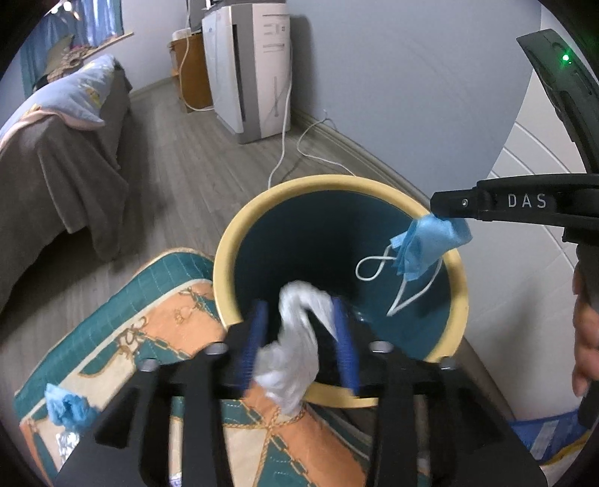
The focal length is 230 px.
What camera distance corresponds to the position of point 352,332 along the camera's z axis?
87 mm

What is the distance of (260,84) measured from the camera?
0.663m

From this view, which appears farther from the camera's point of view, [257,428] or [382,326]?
[382,326]

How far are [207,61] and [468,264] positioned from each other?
1174mm

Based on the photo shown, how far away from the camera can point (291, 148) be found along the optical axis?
80.0 centimetres

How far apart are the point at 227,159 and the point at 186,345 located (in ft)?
2.393

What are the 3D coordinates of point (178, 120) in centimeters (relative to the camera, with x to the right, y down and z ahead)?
(-70.0, -73.0, 104.5)

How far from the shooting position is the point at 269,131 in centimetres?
84.1

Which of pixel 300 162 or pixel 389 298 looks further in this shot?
pixel 300 162

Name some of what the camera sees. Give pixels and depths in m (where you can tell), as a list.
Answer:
- white appliance (255,71): 0.613 m
- bed (49,161)
- blue crumpled scrap (67,408)

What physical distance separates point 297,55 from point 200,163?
0.566 m

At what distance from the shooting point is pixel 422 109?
43.0 cm

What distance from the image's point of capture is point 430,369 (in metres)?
0.065

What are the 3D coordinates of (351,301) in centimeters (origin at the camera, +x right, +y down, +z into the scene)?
(10.2, 10.6, 44.3)

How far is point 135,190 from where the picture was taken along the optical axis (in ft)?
2.220

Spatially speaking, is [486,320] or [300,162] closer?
[486,320]

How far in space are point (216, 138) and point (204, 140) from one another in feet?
0.184

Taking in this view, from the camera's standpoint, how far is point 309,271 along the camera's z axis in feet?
1.289
